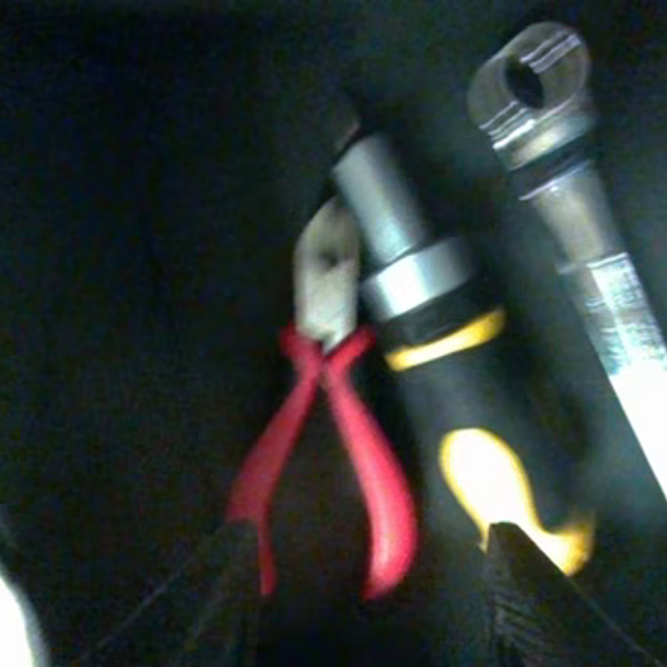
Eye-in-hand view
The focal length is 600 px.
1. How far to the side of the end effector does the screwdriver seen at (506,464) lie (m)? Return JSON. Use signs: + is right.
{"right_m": 0.03}
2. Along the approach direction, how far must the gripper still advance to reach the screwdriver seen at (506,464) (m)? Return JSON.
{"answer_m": 0.04}
